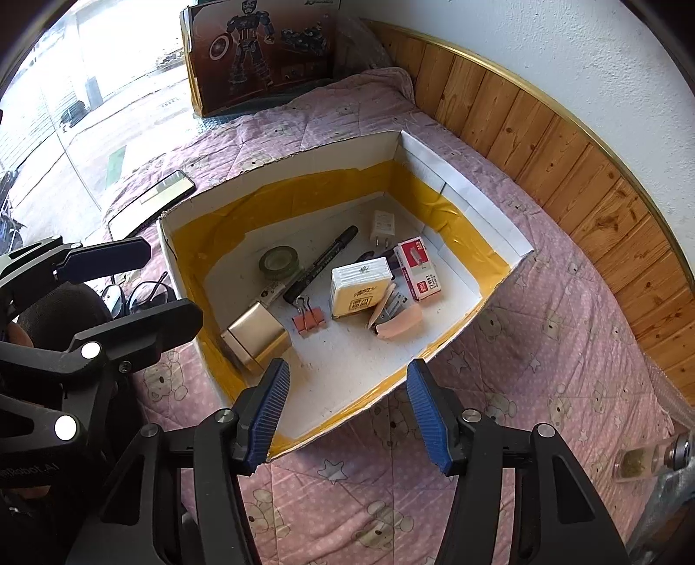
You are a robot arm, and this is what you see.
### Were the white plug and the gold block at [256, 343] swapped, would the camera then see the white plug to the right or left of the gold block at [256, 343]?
Left

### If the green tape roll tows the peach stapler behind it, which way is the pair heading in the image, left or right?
Left

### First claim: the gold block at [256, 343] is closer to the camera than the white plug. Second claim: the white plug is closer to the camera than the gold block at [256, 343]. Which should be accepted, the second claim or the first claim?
The first claim

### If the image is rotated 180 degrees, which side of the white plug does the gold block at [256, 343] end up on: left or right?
Right

